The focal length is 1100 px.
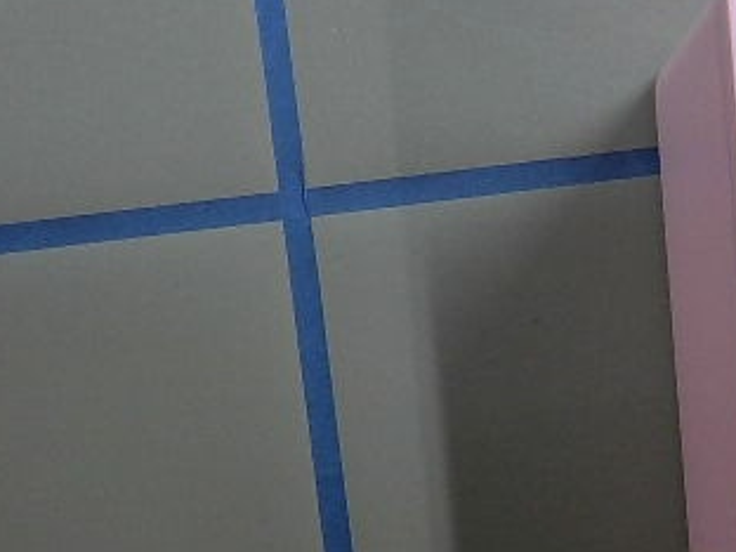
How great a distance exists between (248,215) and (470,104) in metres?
0.086

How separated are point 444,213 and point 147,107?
10.9 cm

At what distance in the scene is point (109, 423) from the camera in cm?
37.9

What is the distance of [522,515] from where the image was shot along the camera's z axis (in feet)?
1.245

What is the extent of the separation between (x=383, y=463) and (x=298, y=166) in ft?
0.353

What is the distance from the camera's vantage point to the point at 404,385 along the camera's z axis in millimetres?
381

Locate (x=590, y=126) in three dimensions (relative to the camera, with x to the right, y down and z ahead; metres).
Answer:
(0.078, -0.052, 0.386)

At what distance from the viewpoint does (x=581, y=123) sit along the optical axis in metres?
0.386

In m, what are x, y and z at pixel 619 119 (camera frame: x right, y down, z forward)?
(0.088, -0.054, 0.386)

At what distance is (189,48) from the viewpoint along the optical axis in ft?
1.264

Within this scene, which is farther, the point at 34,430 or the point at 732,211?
the point at 34,430

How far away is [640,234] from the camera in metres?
0.384

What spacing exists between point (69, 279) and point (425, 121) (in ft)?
0.442

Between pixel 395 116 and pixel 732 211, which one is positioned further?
pixel 395 116

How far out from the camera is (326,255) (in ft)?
1.256

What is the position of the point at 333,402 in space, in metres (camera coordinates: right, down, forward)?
(-0.012, 0.044, 0.381)

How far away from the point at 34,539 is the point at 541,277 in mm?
198

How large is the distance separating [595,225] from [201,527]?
0.173 m

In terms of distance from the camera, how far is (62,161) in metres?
0.383

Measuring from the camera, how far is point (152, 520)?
1.240 ft
